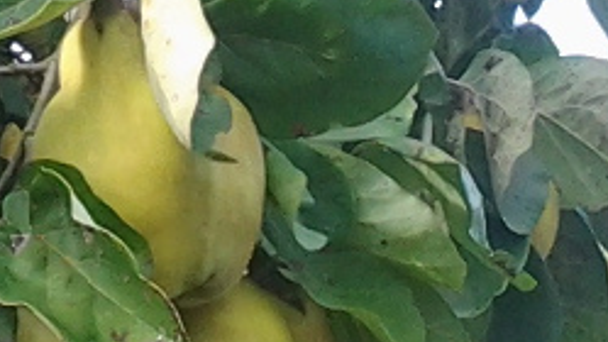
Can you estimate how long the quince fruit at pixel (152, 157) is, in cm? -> 9.6
